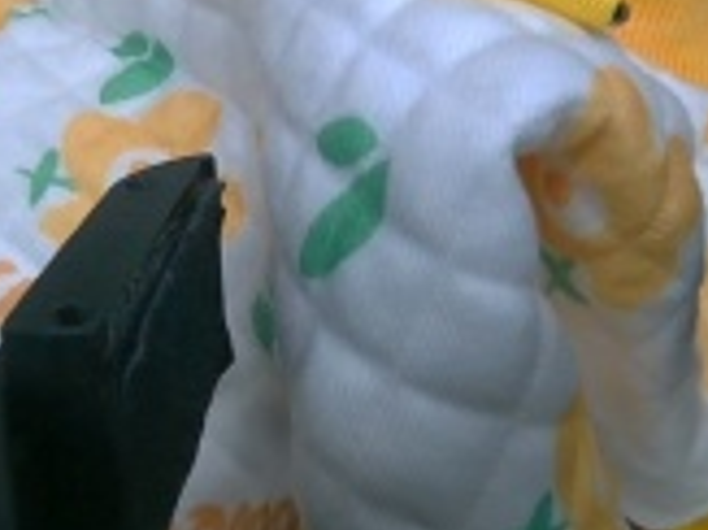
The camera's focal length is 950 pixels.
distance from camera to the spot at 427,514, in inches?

3.2in

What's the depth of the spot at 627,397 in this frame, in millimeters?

103mm

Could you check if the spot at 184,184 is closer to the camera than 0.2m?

Yes

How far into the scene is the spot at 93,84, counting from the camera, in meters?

0.136m

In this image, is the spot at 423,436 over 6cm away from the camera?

Yes

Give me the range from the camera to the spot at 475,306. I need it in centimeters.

7.5cm

